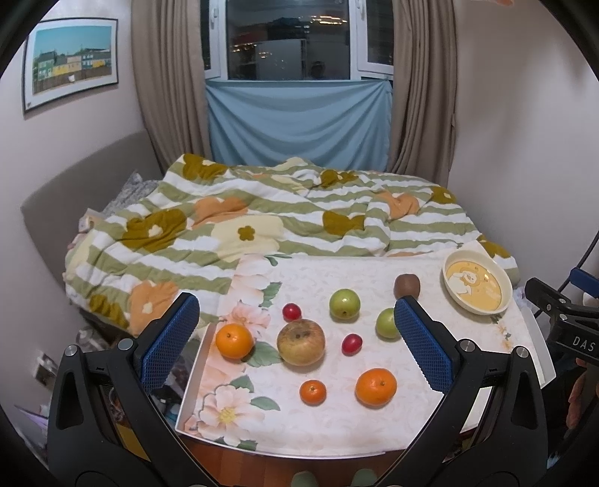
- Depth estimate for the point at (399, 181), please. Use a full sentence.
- Relative to the camera, the point at (399, 181) sits at a depth of 50.5in.
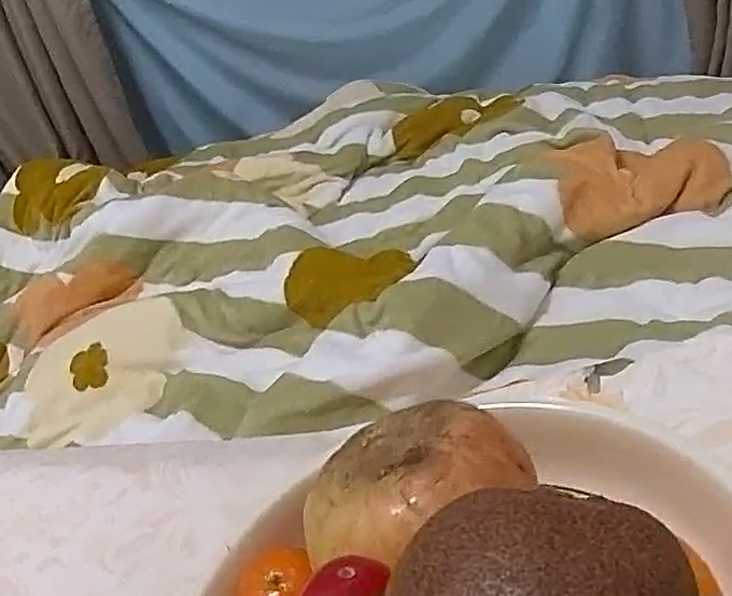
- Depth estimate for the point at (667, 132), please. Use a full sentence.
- Relative to the camera, the point at (667, 132) sits at a depth of 32.7in.
